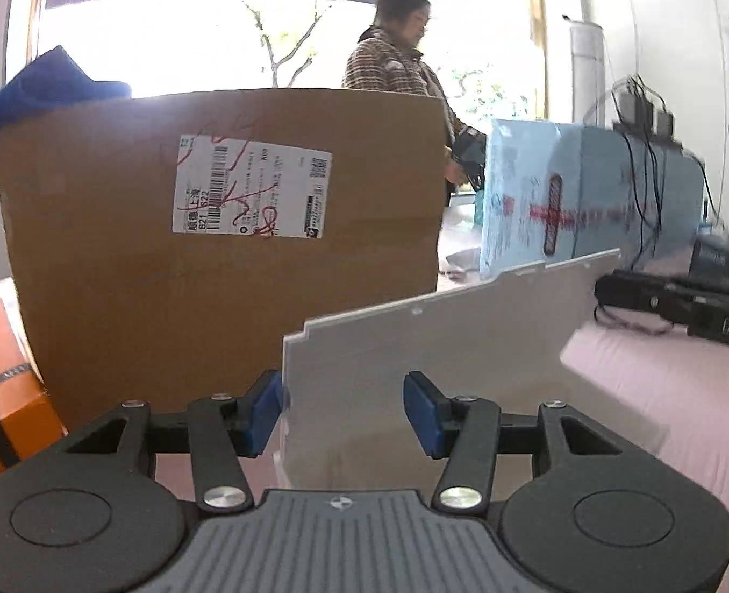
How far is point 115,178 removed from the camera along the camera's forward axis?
24.8 centimetres

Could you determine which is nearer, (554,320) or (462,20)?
(554,320)

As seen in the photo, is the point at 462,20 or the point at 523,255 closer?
the point at 523,255

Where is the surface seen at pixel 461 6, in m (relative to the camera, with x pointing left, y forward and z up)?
(-1.014, 3.177, 2.877)

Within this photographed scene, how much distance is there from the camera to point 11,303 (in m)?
0.536

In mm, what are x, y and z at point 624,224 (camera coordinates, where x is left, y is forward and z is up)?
(-490, 633, 129)

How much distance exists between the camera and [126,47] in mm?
2278

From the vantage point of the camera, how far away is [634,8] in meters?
1.772

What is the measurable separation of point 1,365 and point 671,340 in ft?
2.621

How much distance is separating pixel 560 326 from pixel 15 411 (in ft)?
1.124

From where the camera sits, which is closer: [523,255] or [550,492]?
[550,492]

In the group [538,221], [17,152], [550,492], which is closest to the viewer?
[550,492]

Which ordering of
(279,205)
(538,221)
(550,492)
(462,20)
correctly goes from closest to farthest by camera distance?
1. (550,492)
2. (279,205)
3. (538,221)
4. (462,20)

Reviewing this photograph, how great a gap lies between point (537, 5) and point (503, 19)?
1.707 ft

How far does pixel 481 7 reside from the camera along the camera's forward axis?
2973mm

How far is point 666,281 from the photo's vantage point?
19.7cm

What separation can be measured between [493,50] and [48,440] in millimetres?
4041

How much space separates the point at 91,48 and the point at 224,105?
10.501 ft

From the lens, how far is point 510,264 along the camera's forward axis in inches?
24.59

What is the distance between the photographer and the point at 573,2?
209.7 centimetres

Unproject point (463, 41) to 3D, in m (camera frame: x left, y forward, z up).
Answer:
(-1.028, 3.370, 2.534)

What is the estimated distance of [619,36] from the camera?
1.982m

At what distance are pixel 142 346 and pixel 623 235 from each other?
0.779 metres
